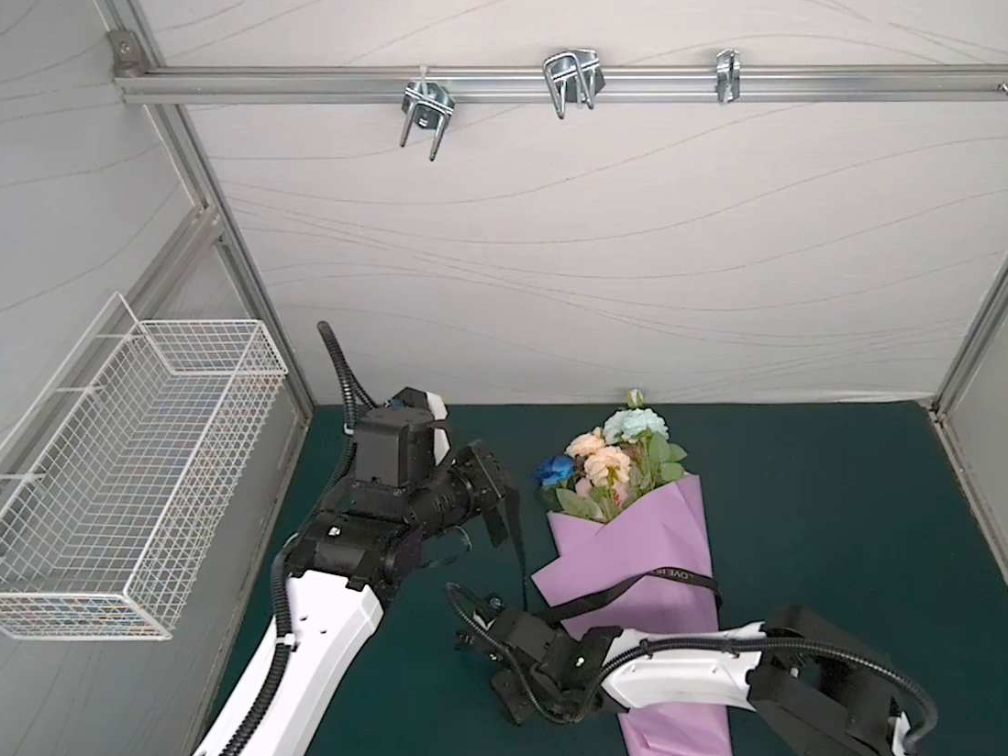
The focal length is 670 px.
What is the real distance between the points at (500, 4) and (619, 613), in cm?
77.9
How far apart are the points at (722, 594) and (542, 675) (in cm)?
35.5
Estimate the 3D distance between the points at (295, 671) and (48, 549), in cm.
38.3
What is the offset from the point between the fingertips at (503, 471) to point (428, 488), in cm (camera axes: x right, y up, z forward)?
-4.6, -1.5, -15.2
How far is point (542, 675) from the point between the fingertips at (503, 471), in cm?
23.1
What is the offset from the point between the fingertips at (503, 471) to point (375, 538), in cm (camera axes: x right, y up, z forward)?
-6.1, -5.0, -25.6
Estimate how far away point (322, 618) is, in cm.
47.8
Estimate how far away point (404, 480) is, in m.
0.57
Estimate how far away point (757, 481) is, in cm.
112.8
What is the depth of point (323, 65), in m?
0.82
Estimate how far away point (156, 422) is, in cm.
77.3
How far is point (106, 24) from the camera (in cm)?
76.6
